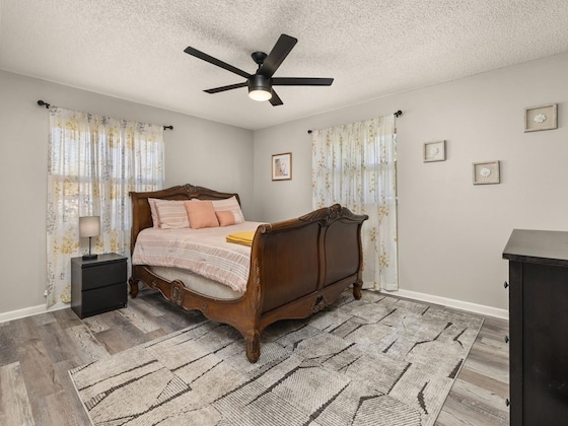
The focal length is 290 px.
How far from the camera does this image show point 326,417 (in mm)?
1622

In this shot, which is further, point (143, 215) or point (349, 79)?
point (143, 215)

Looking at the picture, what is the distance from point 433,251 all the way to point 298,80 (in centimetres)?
247

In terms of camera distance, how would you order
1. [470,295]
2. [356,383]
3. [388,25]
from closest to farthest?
[356,383]
[388,25]
[470,295]

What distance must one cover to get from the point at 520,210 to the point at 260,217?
12.8 ft

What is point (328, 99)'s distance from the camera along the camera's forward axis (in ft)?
12.7

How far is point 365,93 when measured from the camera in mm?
3638

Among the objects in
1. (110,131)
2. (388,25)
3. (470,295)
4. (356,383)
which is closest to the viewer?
(356,383)

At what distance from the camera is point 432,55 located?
105 inches

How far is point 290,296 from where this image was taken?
96.8 inches

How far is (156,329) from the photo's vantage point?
9.15ft

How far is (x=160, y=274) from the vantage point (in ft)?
10.8

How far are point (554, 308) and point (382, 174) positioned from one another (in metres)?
2.85

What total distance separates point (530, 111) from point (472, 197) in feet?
3.17

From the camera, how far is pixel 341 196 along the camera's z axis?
163 inches

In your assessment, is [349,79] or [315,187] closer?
[349,79]

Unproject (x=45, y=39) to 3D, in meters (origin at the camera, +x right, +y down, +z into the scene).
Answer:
(-2.00, -1.46, 2.50)

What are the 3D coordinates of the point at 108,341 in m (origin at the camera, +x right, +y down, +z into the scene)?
(-1.52, 1.11, 2.55)

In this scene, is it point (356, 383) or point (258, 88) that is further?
point (258, 88)

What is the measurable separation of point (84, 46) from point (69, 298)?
267 cm

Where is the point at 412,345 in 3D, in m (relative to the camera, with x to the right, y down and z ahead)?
(1.08, 1.11, 2.37)

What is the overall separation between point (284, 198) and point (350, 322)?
2.65m

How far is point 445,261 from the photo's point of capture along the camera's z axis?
129 inches
